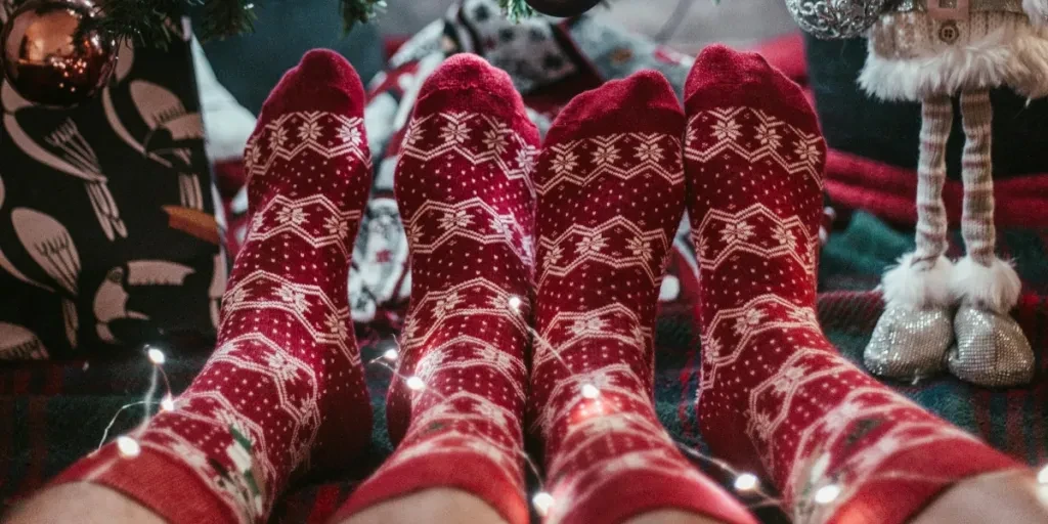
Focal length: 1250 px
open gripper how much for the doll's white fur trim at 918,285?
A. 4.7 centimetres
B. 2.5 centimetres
A.
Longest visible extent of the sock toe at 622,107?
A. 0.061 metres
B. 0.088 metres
B.
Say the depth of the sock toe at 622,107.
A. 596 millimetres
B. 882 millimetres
B.
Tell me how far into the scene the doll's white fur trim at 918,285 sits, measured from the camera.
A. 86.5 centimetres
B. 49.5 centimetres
A.
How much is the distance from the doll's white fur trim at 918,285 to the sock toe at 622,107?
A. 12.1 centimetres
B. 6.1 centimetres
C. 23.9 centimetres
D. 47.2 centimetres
C.
